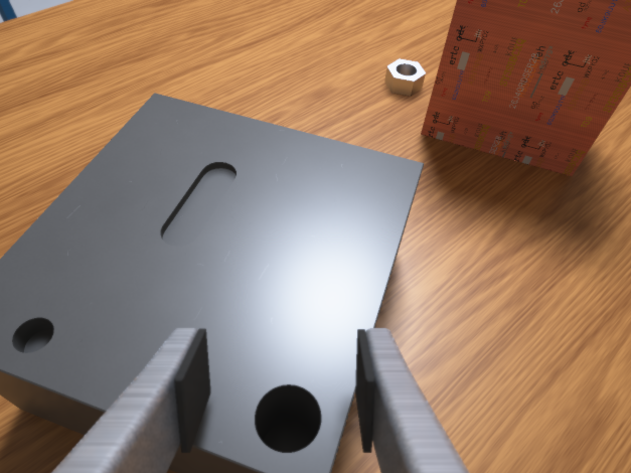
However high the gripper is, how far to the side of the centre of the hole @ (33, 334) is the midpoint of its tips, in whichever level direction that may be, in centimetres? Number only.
9
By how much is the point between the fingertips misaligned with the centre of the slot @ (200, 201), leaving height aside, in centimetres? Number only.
8
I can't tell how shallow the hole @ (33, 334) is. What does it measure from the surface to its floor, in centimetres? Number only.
1
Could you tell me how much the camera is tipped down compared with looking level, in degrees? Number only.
52
